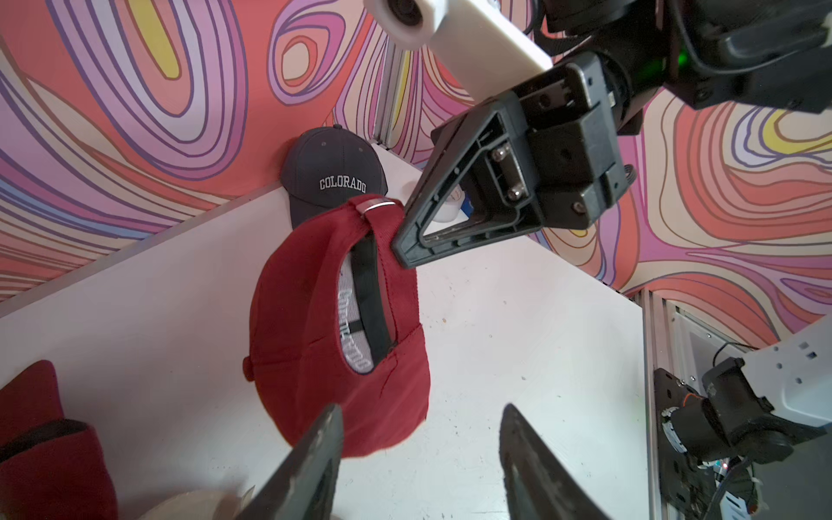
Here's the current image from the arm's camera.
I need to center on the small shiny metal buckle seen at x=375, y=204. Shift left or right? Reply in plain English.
Should be left.
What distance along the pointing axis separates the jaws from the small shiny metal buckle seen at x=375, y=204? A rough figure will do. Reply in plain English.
About 88 mm along the axis.
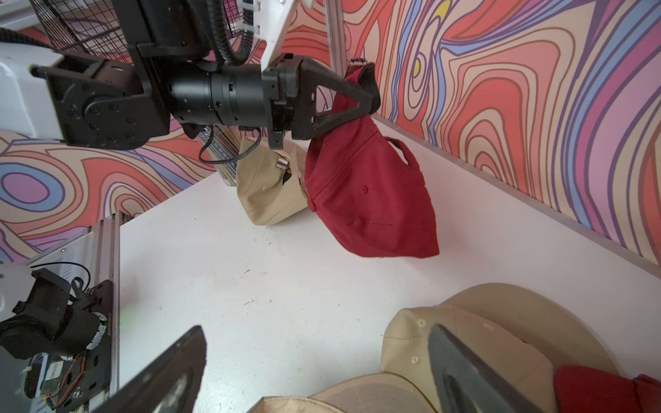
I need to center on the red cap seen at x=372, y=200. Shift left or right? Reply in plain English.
Should be right.
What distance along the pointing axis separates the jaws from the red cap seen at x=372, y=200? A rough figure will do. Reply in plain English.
About 169 mm along the axis.
